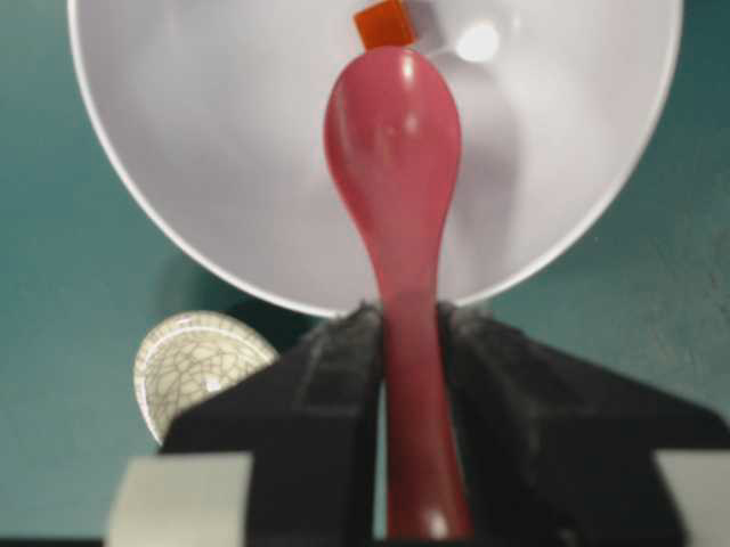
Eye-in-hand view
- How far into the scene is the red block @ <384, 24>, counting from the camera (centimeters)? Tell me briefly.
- The range from the camera to the red block @ <384, 24> is 21.1 cm.
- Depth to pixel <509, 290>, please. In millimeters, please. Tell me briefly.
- The camera is separated from pixel <509, 290> by 263 mm.
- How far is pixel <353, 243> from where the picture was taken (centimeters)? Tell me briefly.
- Pixel <353, 243> is at a depth of 21.7 cm.
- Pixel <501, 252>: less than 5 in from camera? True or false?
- False.
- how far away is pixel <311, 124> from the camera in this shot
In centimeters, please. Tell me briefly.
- Looking through the camera, pixel <311, 124> is about 23.4 cm away.
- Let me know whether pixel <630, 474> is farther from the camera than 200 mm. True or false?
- False.
